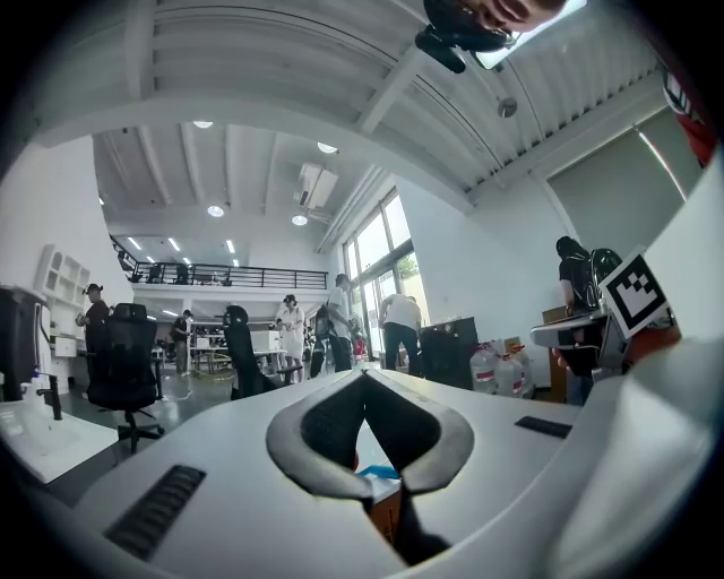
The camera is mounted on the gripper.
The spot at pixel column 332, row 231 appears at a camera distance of 6.32 m.
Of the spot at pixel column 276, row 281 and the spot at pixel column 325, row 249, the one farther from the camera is the spot at pixel column 325, row 249.
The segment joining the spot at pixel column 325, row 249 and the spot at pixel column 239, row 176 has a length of 4.40 m.
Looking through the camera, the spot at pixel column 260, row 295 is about 5.73 m away.
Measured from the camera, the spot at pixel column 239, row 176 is 4.49 m away.
